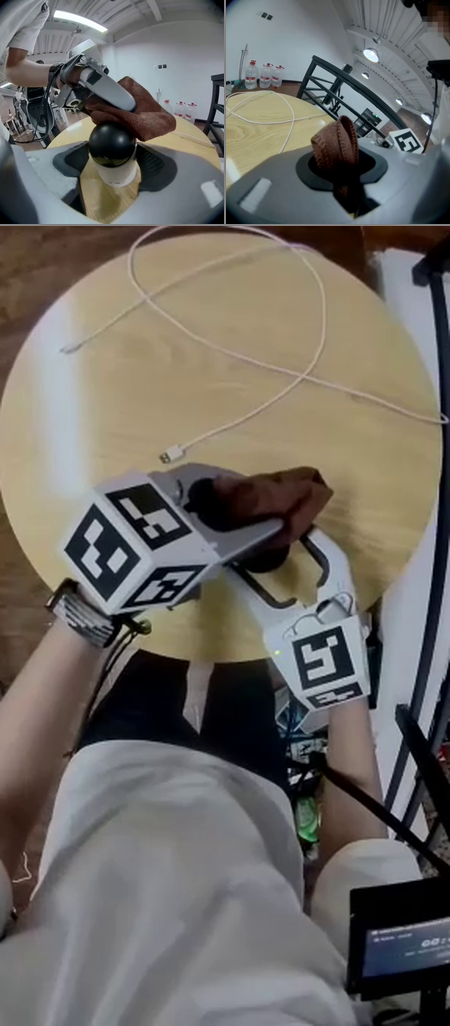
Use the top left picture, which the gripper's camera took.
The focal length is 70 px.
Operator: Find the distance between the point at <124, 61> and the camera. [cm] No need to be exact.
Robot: 166
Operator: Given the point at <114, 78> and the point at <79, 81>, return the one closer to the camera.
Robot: point at <79, 81>
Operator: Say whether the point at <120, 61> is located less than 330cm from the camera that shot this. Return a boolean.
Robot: true
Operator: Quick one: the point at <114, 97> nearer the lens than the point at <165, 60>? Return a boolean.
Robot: true
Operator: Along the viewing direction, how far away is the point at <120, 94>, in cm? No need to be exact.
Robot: 9
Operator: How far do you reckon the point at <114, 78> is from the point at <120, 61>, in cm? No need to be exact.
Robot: 58
